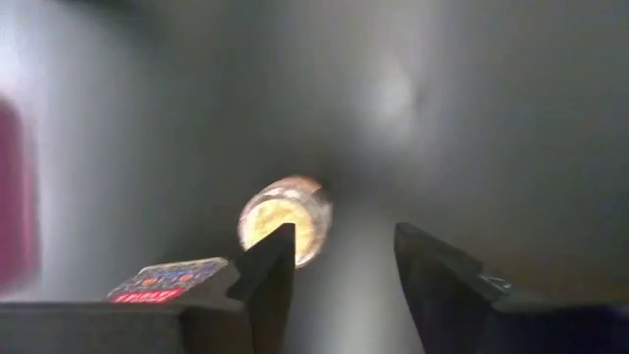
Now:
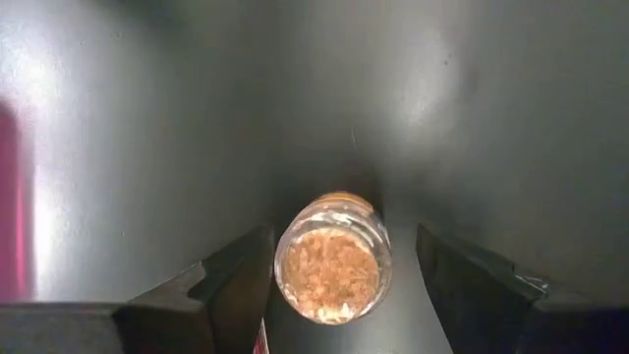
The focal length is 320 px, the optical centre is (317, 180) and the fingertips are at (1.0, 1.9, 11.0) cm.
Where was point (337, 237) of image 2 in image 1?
[285, 206]
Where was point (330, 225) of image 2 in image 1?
[281, 198]
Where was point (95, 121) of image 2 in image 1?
[88, 120]
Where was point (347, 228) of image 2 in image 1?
[293, 200]
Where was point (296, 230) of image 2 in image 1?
[256, 201]
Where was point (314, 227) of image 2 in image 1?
[269, 198]
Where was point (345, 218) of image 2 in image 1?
[294, 194]
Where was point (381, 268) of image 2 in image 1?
[317, 228]
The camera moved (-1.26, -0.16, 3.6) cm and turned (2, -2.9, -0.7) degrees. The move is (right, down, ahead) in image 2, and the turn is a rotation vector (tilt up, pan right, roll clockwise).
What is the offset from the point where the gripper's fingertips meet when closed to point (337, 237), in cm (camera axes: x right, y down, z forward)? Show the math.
Same point in image 1: (285, 206)
Lens distortion: small
Without the rotation = (285, 206) rotated by (-2, 2.9, 0.7) degrees = (301, 217)
Shift in x = 301 − 337 = -36 px
Pixels from centre = 301 − 317 = -16 px
Depth = (focal length × move right − pixels from centre × move ahead) ÷ shift = (320 × (-1.26) − (-16) × 3.6) ÷ (-36) = (-403.2 − (-57.6)) ÷ (-36) = -345.6 ÷ (-36) = 9.6 cm
Right of the camera = (x − centre x) × depth ÷ focal length = (337 − 317) × 9.6 ÷ 320 = 0.6 cm
Down from the camera = (y − centre y) × depth ÷ focal length = (237 − 180) × 9.6 ÷ 320 = 1.7 cm
From the fingertips = (right, down, depth) − fingertips = (0.6, 1.7, 9.6) − (1.0, 1.9, 11.0) = (-0.4, -0.2, -1.4) cm
Would closing now pinch that exact spot? yes
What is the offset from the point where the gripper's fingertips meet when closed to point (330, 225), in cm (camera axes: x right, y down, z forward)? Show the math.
Same point in image 1: (281, 198)
Lens distortion: small
Without the rotation = (281, 198) rotated by (-2, 2.9, 0.7) degrees = (297, 209)
Shift in x = 297 − 330 = -33 px
Pixels from centre = 297 − 317 = -20 px
Depth = (focal length × move right − pixels from centre × move ahead) ÷ shift = (320 × (-1.26) − (-20) × 3.6) ÷ (-33) = (-403.2 − (-72)) ÷ (-33) = -331.2 ÷ (-33) = 10.0 cm
Right of the camera = (x − centre x) × depth ÷ focal length = (330 − 317) × 10.0 ÷ 320 = 0.4 cm
Down from the camera = (y − centre y) × depth ÷ focal length = (225 − 180) × 10.0 ÷ 320 = 1.4 cm
From the fingertips = (right, down, depth) − fingertips = (0.4, 1.4, 10.0) − (1.0, 1.9, 11.0) = (-0.6, -0.5, -1.0) cm
Would closing now pinch that exact spot? yes
